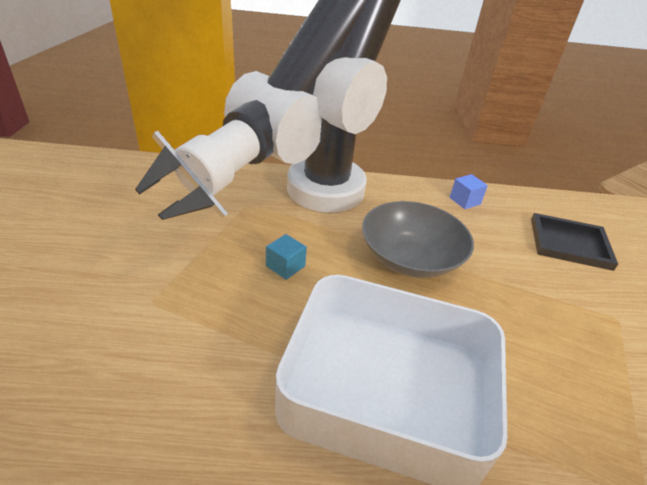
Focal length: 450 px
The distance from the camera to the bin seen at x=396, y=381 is 47 cm.
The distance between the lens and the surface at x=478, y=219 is 72 cm.
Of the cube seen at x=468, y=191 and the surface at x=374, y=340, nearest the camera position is the surface at x=374, y=340.
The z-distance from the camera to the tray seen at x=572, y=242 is 69 cm.
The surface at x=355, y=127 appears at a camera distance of 62 cm.
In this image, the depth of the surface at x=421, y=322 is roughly 51 cm.
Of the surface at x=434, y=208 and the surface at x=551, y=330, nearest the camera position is the surface at x=551, y=330.
